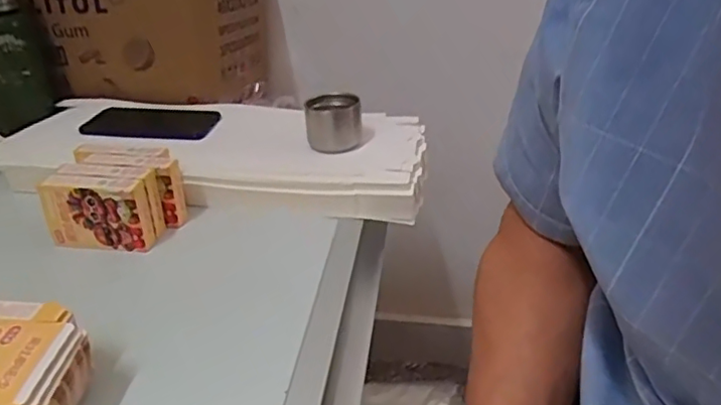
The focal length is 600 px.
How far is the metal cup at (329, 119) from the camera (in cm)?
68.2
